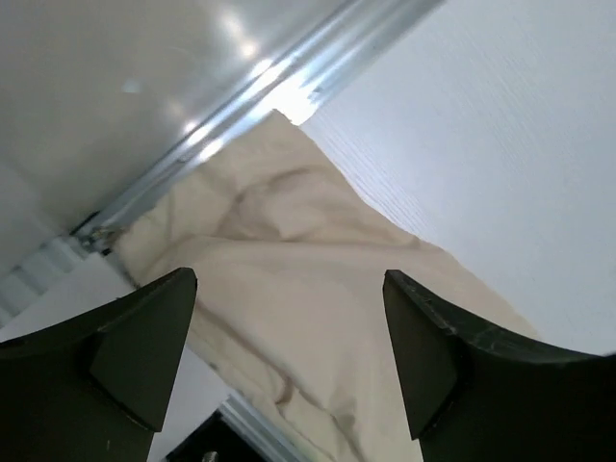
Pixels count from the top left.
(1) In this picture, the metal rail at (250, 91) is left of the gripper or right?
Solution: To grasp the metal rail at (250, 91), the jaws have to slide left.
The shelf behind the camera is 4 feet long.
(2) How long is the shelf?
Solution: 4 feet
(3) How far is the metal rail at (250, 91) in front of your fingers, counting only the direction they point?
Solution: Along where the gripper points, the separation between its tips and the metal rail at (250, 91) is 28cm.
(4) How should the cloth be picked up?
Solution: Pinch a raised fold between the fingers and lift it gently.
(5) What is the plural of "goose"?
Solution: Geese
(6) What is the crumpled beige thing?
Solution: It is a piece of soft fabric, like a cloth.
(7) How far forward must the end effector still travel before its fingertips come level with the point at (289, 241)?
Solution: The remaining forward travel before the fingers are even with the point at (289, 241) is 15cm.
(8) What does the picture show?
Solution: A crumpled beige cloth lies on a pale surface beside shiny metal edging, with two black gripper fingers in front.
